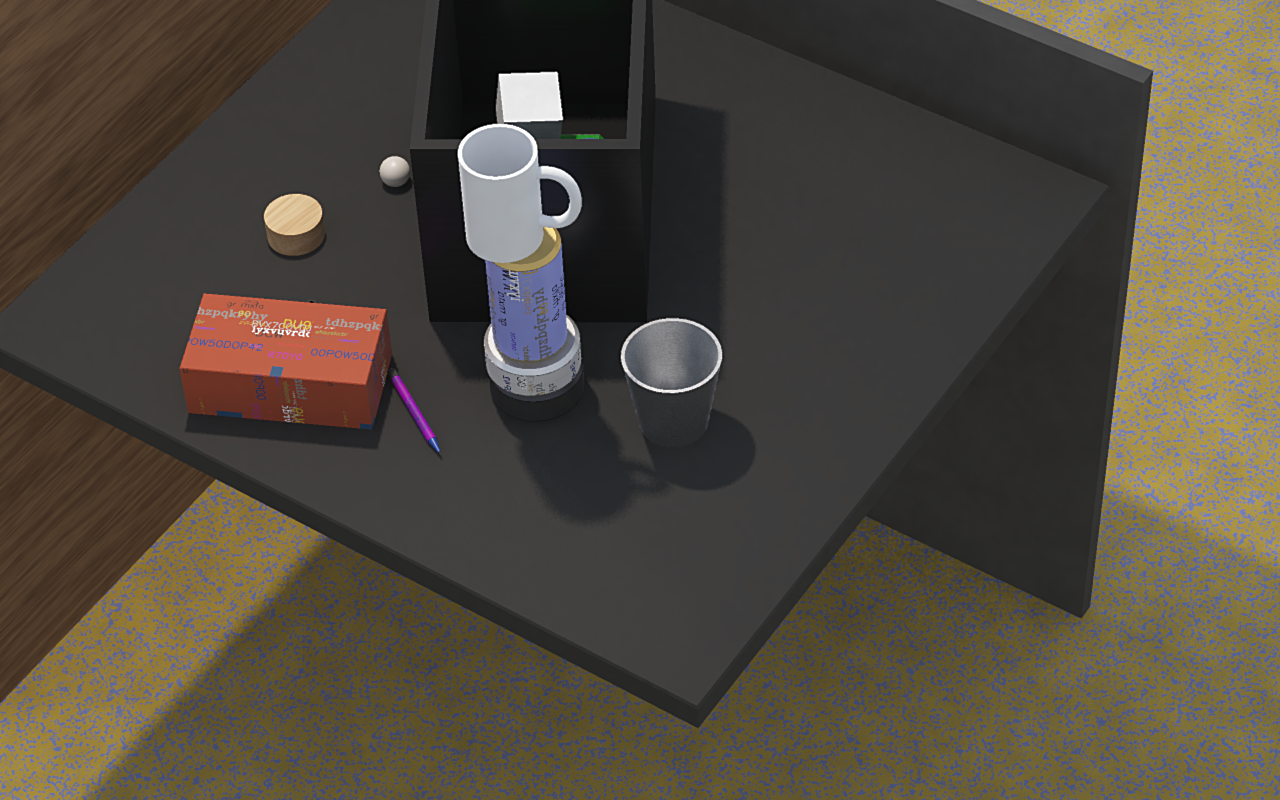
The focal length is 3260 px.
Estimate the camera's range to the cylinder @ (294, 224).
Approximately 3.05 meters
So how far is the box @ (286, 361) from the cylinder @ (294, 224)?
Approximately 0.21 meters
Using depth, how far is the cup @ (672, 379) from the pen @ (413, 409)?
Approximately 0.23 meters
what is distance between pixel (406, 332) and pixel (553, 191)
Approximately 0.22 meters
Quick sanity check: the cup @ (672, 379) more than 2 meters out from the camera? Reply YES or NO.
YES
